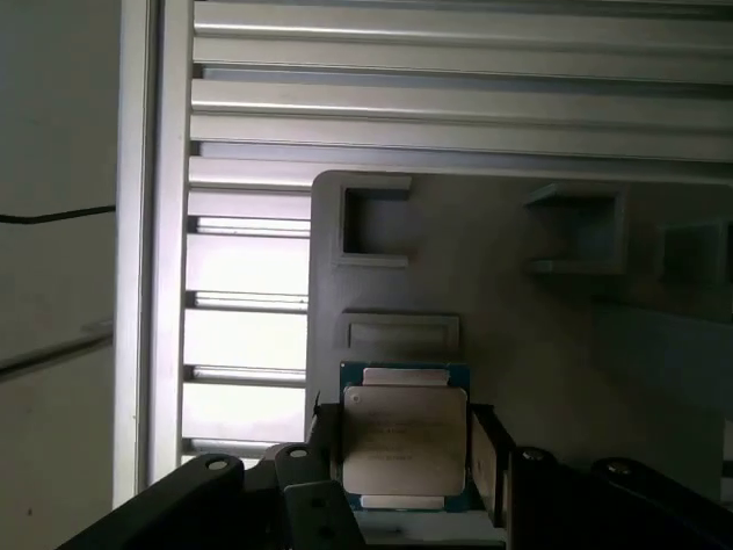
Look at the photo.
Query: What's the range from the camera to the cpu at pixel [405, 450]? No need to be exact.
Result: Around 0.15 m.
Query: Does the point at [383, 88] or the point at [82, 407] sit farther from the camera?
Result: It would be the point at [82, 407].
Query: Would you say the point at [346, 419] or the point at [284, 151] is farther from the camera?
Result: The point at [284, 151] is deeper.
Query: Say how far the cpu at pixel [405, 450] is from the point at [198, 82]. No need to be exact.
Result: Around 0.21 m.
